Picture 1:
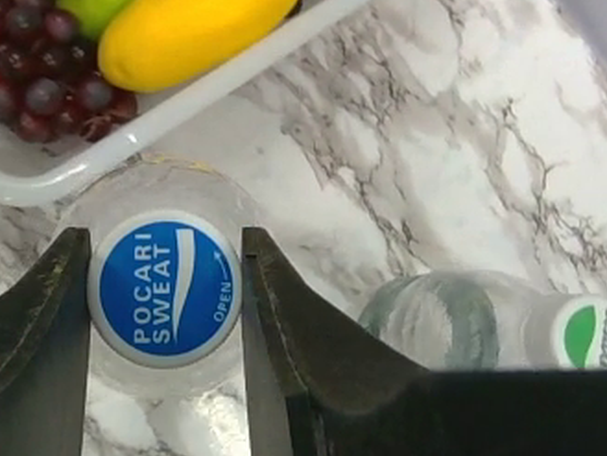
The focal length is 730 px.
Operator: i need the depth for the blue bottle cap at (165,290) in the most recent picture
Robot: 128 millimetres.
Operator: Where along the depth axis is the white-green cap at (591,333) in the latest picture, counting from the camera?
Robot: 252 millimetres.
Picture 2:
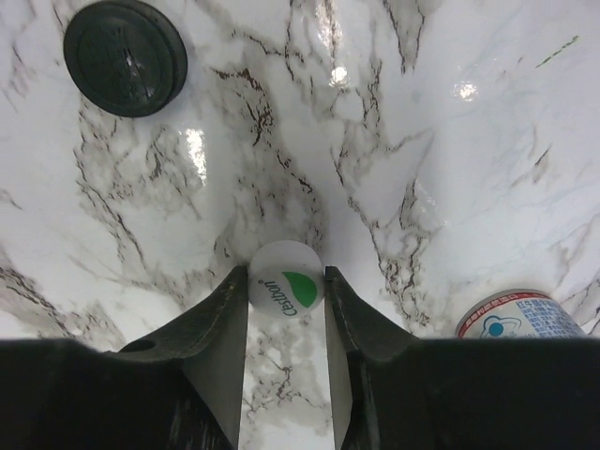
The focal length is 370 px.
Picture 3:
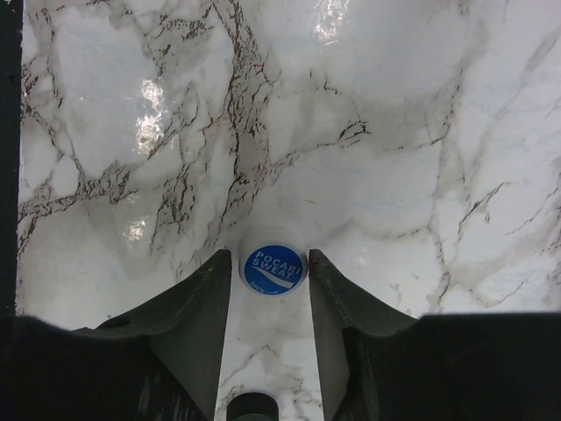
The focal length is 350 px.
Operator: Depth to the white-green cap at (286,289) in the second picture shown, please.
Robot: 144 millimetres.
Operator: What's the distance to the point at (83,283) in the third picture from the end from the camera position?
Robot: 127 millimetres.
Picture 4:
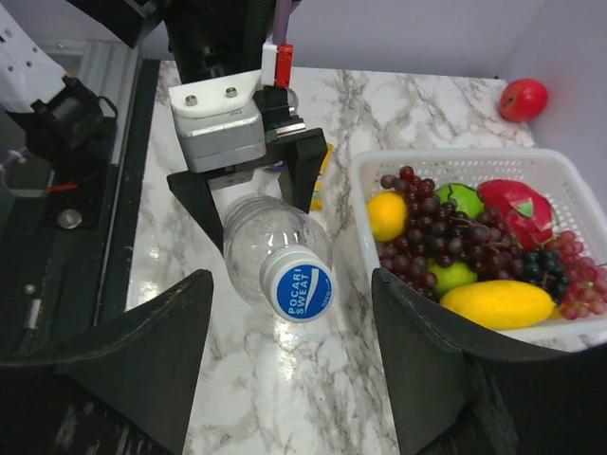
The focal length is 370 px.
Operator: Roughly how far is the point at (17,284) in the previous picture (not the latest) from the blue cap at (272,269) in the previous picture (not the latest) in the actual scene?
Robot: 117 millimetres.
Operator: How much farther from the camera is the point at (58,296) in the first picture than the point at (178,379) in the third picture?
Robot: 33 millimetres.
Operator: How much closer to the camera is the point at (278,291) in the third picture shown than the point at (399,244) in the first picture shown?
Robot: 338 millimetres.
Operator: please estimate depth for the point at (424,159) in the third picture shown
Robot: 145 millimetres.
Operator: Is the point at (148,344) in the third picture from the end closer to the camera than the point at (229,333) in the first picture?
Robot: Yep.
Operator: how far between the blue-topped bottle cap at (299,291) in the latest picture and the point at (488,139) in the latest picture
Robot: 673 millimetres.
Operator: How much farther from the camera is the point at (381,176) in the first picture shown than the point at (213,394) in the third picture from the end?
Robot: 402 millimetres.
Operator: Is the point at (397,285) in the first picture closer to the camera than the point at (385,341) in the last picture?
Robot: Nope.
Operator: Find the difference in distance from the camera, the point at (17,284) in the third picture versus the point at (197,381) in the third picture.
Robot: 66 millimetres.
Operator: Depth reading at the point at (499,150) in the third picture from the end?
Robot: 134 millimetres.
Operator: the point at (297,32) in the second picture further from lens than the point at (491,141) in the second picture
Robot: Nope.
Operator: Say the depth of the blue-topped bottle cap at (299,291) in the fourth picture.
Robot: 157 millimetres.
